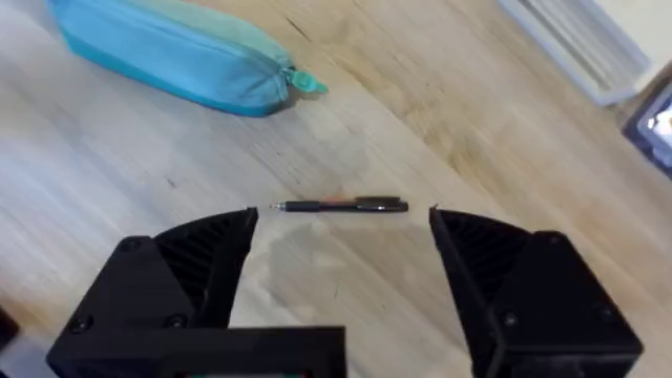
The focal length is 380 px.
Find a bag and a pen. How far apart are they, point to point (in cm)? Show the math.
Bag: at (181, 46), depth: about 32.1 cm
Pen: at (364, 204), depth: about 39.9 cm
Gap in the image plane: about 20.9 cm
Depth gap = 39.9 - 32.1 = 7.8 cm
Distance = sqrt(gap in the image plane^2 + depth gap^2) = sqrt(20.9^2 + 7.8^2) = 22.3 cm
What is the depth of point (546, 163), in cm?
42.2
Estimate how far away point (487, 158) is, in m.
0.42
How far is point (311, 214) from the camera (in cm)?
40.2
